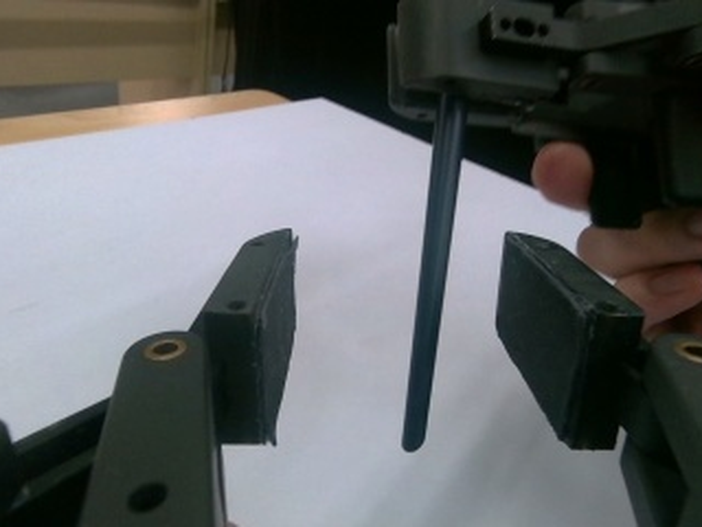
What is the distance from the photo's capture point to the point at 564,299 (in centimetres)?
7.9

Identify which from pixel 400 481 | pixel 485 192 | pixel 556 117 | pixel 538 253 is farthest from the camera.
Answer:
pixel 485 192

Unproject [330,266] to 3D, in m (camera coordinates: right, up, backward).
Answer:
(-0.013, -0.002, -0.297)

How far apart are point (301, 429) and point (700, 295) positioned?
0.485 ft

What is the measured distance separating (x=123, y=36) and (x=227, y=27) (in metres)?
0.383

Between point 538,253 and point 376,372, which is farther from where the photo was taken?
point 376,372

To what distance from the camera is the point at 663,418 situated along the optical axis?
0.203 feet

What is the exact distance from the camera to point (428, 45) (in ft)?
0.343

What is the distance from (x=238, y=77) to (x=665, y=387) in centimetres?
160.2

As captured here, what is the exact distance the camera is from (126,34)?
1.517 metres

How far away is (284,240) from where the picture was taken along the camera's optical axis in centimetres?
10.2

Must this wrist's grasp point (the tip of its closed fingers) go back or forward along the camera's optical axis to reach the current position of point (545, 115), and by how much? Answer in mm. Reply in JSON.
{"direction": "forward", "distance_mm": 23}

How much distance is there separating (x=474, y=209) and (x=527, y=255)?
33.0cm

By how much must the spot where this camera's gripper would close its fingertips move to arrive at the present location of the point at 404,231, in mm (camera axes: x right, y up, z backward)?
(30, 30, -242)

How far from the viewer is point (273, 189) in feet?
1.197

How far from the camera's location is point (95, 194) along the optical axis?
30.9cm

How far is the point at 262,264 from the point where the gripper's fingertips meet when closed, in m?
0.035

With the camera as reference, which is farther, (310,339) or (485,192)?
(485,192)

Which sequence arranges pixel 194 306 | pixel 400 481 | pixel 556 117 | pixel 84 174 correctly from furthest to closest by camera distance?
pixel 84 174, pixel 194 306, pixel 400 481, pixel 556 117

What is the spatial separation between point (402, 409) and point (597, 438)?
143mm

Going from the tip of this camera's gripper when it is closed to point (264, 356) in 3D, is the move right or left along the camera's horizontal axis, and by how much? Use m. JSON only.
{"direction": "left", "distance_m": 0.024}

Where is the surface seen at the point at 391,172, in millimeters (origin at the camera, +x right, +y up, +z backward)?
(38, 84, -440)

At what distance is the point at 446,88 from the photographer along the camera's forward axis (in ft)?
0.353

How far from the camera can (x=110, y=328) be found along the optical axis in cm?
21.8

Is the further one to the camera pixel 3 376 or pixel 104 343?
pixel 104 343

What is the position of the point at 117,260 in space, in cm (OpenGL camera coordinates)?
(-12.8, 0.2, -25.9)

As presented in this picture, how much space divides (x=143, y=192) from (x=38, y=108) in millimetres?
2159
